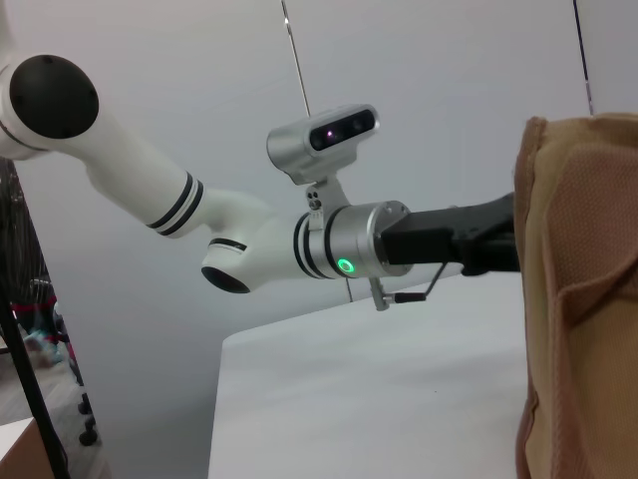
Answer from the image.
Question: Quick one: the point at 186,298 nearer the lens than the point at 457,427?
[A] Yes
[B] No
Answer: B

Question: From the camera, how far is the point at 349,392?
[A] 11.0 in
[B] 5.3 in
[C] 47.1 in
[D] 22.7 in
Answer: D

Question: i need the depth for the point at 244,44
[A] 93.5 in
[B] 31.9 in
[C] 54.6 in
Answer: B

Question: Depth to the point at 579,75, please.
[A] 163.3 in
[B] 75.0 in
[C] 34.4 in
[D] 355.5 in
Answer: C

